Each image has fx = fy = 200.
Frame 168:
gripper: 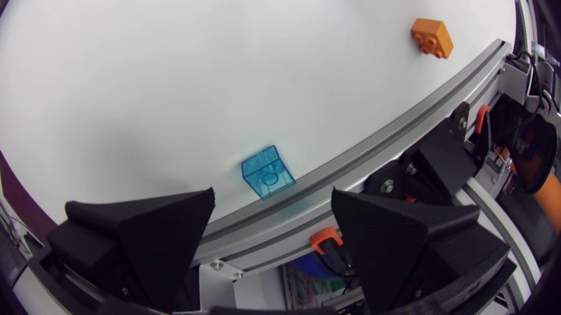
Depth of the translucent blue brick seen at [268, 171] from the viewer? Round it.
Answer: 16 centimeters
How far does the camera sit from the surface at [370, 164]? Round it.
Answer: 15 centimeters
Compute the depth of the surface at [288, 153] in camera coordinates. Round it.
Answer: 17 centimeters
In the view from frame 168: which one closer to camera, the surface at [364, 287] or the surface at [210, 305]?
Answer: The surface at [364, 287]
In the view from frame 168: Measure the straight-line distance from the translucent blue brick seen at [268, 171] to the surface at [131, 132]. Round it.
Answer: 12 centimeters
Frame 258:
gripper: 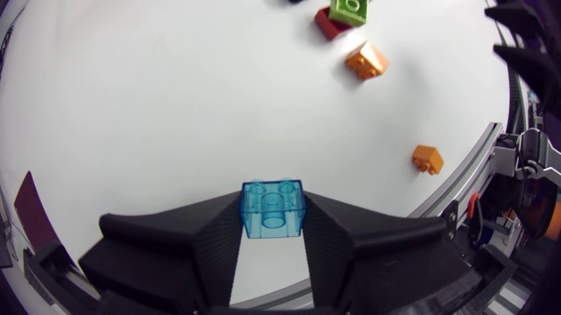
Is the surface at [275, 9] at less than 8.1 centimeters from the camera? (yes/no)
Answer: No
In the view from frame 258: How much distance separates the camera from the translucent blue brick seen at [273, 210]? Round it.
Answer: 9 centimeters
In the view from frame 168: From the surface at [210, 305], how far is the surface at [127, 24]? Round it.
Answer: 25 centimeters
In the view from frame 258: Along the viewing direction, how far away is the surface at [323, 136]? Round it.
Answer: 19 centimeters
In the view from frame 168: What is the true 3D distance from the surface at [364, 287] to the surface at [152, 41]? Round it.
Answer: 19 centimeters
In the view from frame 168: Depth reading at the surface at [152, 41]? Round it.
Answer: 10 centimeters
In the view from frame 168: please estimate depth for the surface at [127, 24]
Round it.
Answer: 9 centimeters
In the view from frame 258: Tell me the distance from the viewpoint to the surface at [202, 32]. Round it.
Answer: 16 centimeters
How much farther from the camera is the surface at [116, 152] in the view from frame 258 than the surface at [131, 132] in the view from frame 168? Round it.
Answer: 3 centimeters
